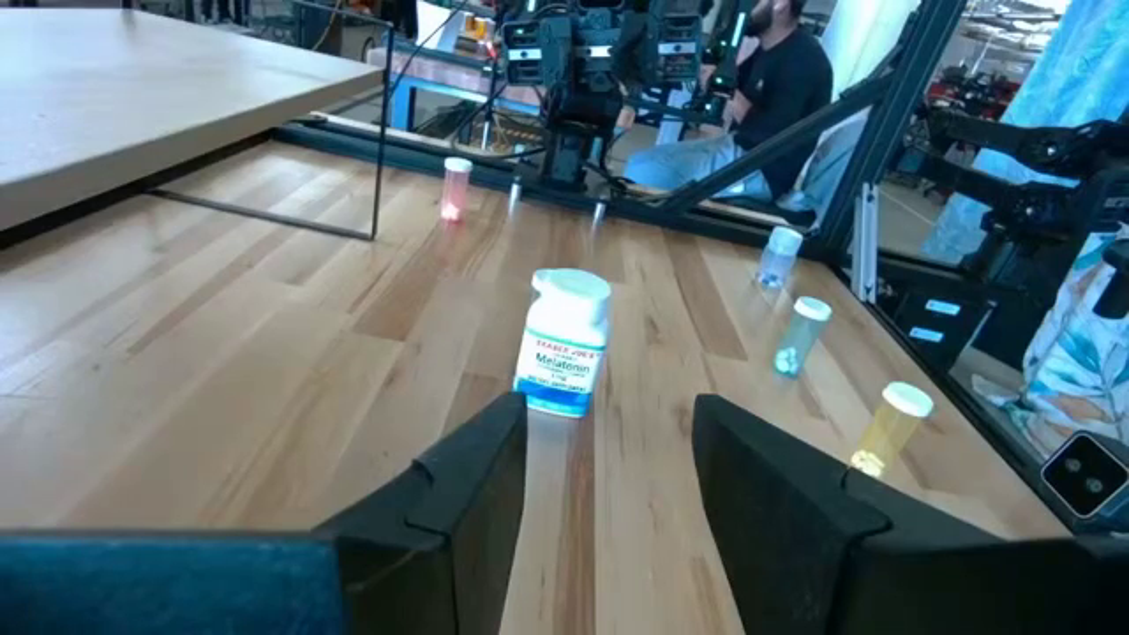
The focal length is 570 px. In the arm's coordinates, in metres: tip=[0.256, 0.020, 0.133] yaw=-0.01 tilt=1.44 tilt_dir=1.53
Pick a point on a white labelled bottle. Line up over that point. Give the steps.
White labelled bottle: pixel (565, 344)
Spot straight below the gripper: below the image
Offset right in the image ~ 0.008 m
Offset up in the image ~ 0.199 m
Image right, in the arm's axes = (cos(yaw), sin(yaw)) = (cos(-0.01), sin(-0.01)) = (1.000, -0.010)
Image up, in the arm's axes = (-sin(yaw), cos(yaw)) = (0.010, 1.000)
Move = offset right * image right + offset up * image up = 0.008 * (1.000, -0.010) + 0.199 * (0.010, 1.000) = (0.010, 0.199) m
Target = tip + move = (0.256, 0.020) + (0.010, 0.199) = (0.266, 0.219) m
Distance to move = sqrt(0.010**2 + 0.199**2) = 0.199 m
Lined up before the move (within 0.02 m)? 0.199 >= 0.02, so no
